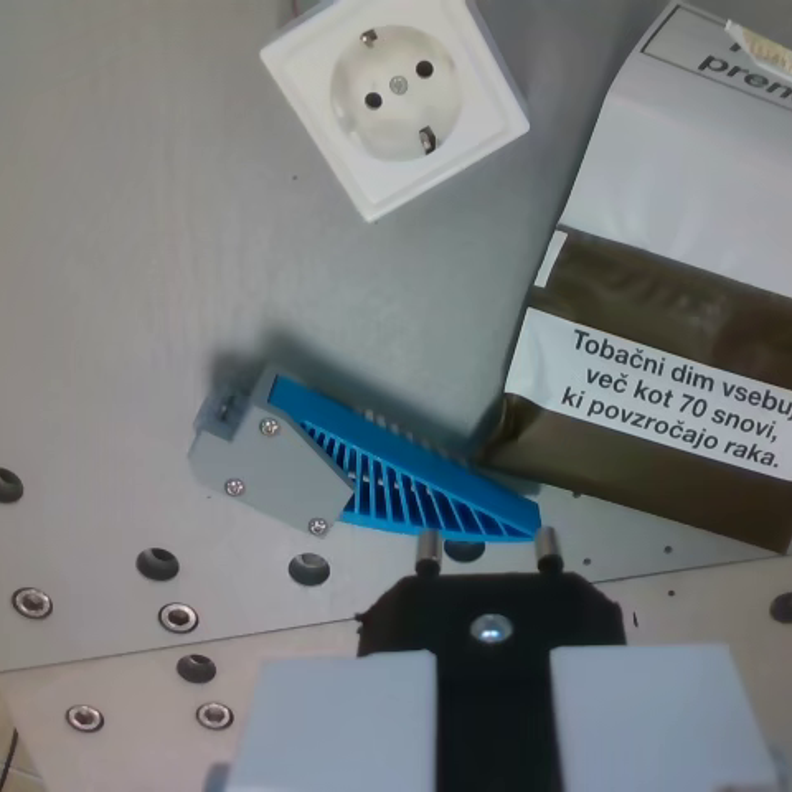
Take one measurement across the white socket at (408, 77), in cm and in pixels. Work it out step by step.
True span ≈ 6.0 cm
Opposite edges: (311, 134), (485, 33)
Apparent span = √((485 − 311)² + (134 − 33)²) = 201 px
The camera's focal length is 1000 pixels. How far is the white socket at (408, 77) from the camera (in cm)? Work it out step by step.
Depth = focal length × true span / apparent span = 1000 × 6.0 / 201 = 29.9 cm
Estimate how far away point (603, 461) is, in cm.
40.9
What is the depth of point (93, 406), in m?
0.41
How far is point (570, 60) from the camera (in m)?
0.35
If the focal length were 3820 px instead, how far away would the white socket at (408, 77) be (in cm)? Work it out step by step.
Depth = focal length × true span / apparent span = 3820 × 6.0 / 201 = 114.0 cm
